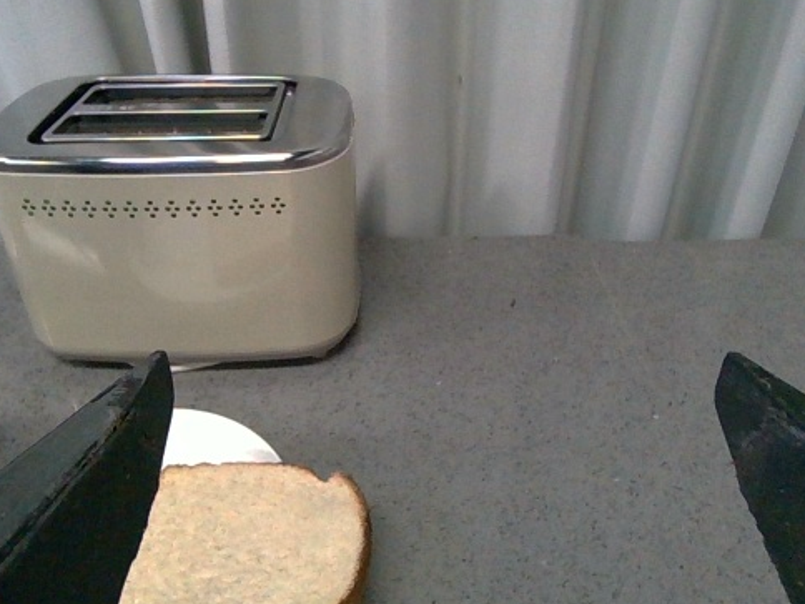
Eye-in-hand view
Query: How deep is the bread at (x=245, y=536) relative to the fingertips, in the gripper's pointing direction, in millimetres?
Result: approximately 146 mm
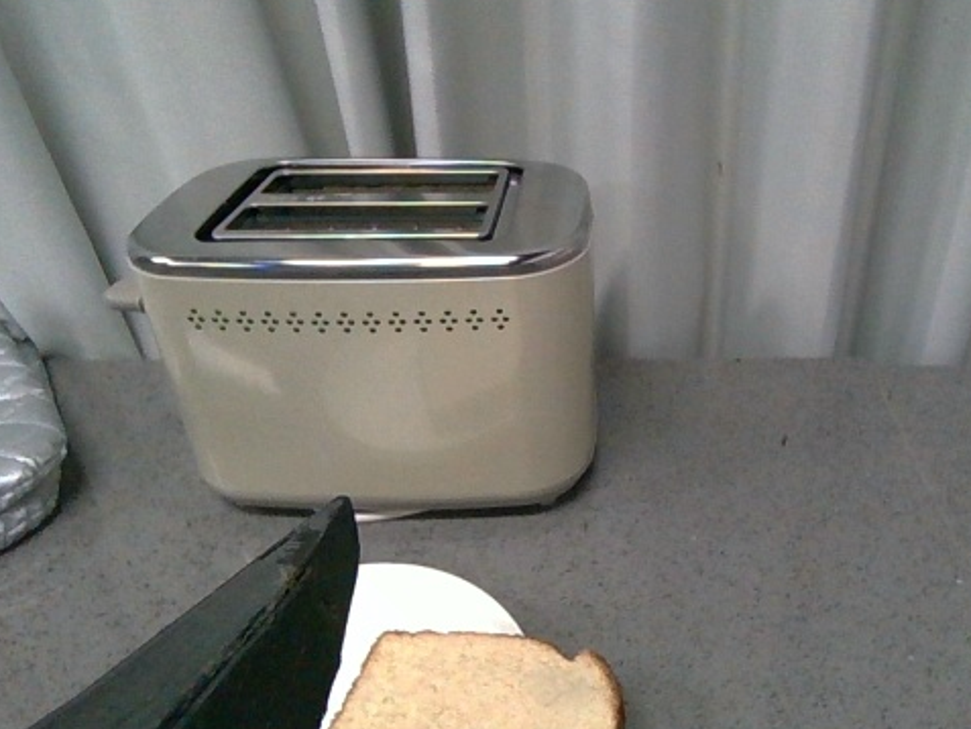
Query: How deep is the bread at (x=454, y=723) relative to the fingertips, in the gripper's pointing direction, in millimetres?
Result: approximately 148 mm
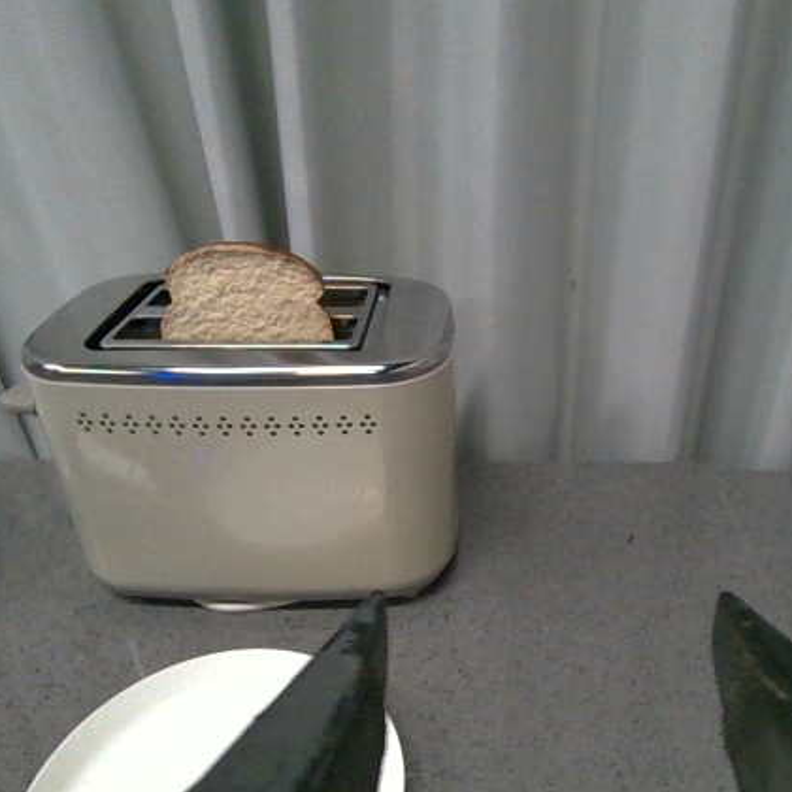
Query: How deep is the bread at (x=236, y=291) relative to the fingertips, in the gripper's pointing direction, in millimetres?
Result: approximately 357 mm
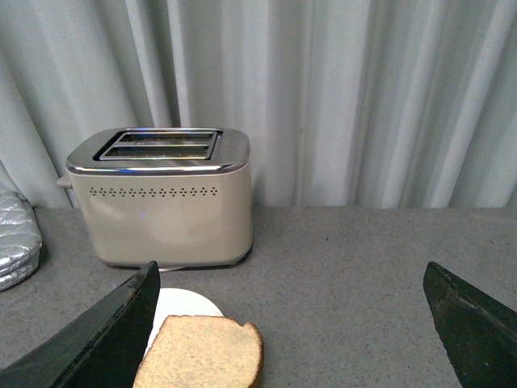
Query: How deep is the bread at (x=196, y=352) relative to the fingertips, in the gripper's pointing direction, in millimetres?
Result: approximately 147 mm
